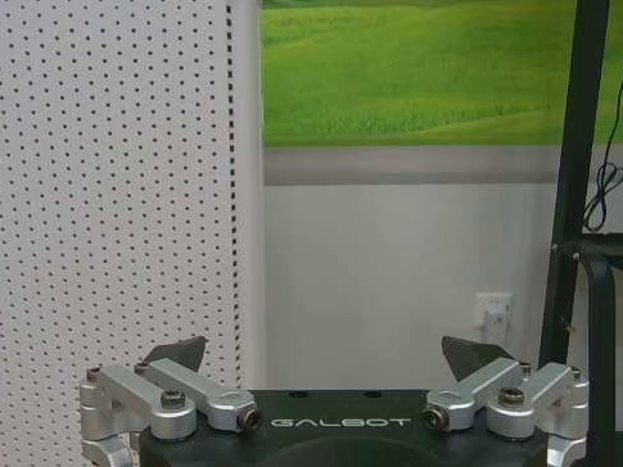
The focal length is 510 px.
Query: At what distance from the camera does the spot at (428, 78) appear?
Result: 107.8 centimeters.
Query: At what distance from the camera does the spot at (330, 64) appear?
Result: 106.5 centimeters.
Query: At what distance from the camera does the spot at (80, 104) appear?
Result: 56.2 centimeters.
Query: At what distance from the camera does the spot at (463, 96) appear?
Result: 109.0 centimeters.
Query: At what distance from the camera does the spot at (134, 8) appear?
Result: 54.2 centimeters.
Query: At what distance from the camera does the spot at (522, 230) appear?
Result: 116.3 centimeters.
